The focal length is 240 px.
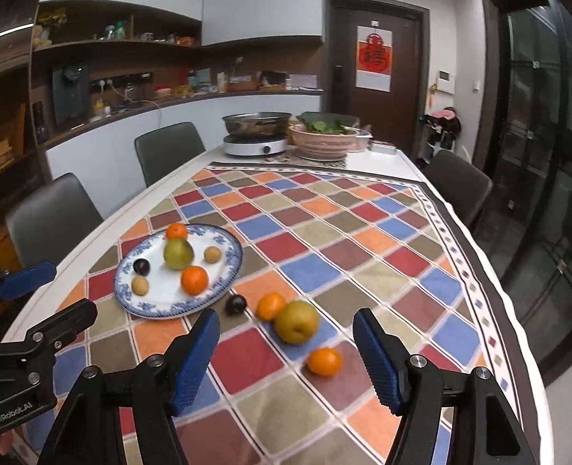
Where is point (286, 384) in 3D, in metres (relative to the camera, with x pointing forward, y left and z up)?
(0.213, 0.000, -0.152)

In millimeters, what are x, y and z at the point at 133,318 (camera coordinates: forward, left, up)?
(270, 209, -113)

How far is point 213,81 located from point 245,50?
44.7 centimetres

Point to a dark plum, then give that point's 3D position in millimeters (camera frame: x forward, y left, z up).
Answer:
(236, 304), at (280, 59, -86)

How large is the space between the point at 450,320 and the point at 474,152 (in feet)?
5.908

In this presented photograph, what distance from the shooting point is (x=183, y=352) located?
76 mm

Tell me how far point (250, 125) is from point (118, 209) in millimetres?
805

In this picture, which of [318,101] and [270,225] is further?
[318,101]

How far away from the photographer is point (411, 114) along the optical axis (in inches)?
78.44

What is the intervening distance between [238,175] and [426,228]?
52.4cm

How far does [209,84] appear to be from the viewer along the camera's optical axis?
194.1 centimetres

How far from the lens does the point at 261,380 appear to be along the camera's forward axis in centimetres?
21.5

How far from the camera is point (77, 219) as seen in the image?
65.3cm

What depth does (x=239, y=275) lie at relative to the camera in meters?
0.350

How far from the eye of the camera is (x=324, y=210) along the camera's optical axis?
51.7 cm

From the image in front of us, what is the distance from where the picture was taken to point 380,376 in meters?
0.073

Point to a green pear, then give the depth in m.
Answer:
[178, 254], 0.337 m

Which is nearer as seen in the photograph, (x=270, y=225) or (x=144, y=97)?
(x=270, y=225)

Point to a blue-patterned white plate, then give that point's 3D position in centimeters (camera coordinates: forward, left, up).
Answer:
(156,302), at (28.8, 17.6, -9.3)

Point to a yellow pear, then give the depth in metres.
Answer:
(297, 322), 0.235 metres

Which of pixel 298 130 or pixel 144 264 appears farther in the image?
pixel 298 130
